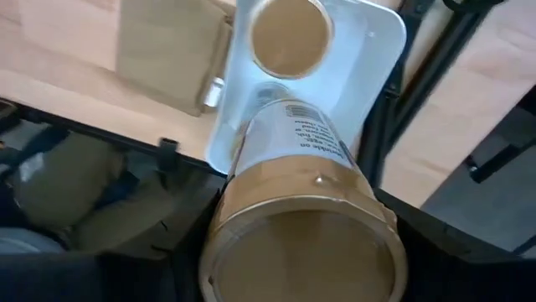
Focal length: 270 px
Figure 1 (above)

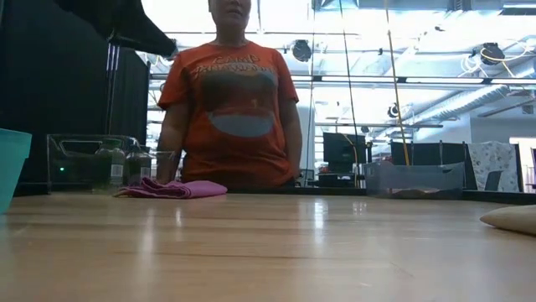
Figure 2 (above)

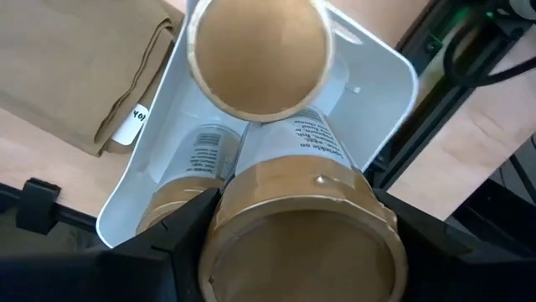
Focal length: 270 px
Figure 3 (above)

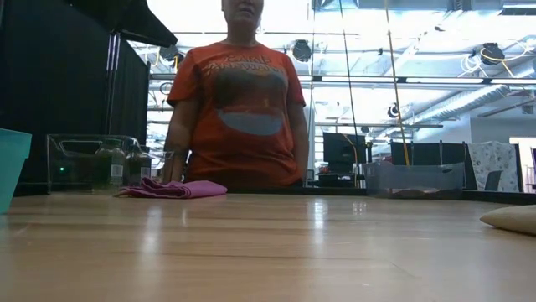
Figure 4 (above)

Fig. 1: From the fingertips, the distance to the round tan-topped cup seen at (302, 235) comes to 1.4 inches.
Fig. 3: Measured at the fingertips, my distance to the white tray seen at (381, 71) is 4.3 inches.
